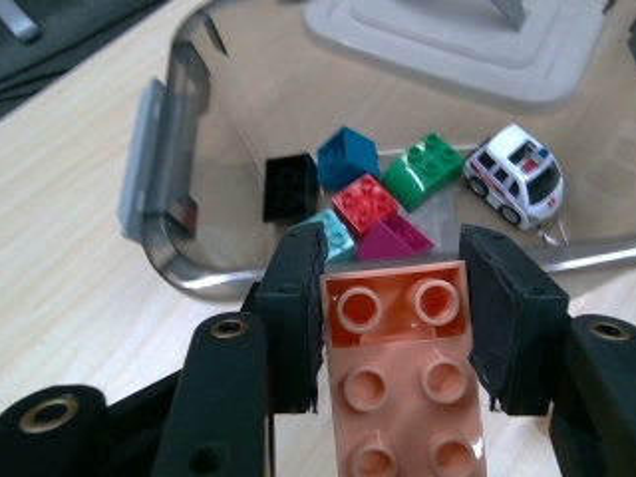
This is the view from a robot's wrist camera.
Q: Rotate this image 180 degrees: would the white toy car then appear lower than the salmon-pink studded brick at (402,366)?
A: Yes
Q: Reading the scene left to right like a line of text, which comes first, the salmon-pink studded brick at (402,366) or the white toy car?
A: The salmon-pink studded brick
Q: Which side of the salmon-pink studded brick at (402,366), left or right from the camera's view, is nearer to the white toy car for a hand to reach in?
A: Right
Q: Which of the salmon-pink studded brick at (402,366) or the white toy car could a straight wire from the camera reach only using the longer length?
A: The white toy car
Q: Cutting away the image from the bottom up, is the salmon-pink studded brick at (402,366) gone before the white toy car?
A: Yes
